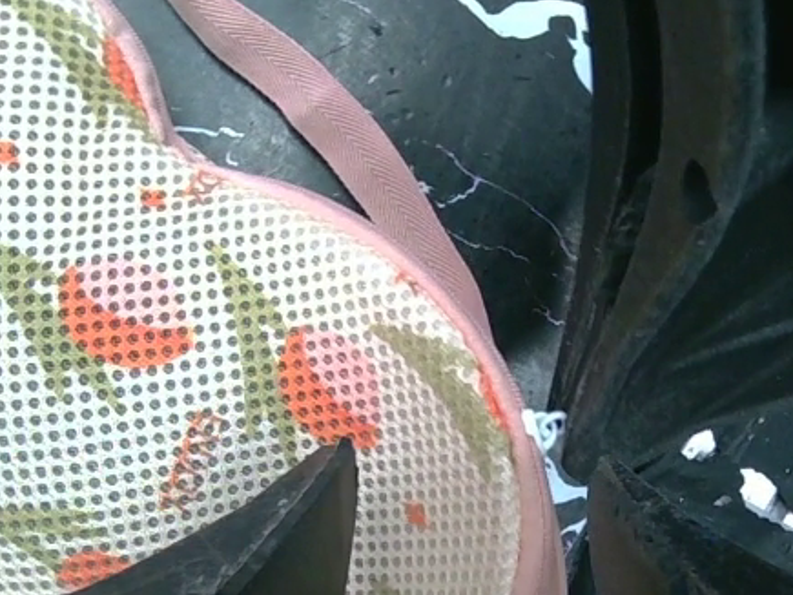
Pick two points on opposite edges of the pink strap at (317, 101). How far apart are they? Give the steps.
Physical size ≈ 1.8 cm
Endpoints: (292, 125), (337, 82)
Size in pixels = √((337 - 292)² + (125 - 82)²) = 62 px
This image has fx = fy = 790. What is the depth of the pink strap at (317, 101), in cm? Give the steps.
Depth = focal length × physical size / size in pixels = 790 × 1.8 / 62 = 22.9 cm
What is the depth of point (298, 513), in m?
0.105
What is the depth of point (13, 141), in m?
0.159
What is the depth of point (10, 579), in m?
0.168
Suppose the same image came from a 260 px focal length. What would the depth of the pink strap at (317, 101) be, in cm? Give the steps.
Depth = focal length × physical size / size in pixels = 260 × 1.8 / 62 = 7.5 cm
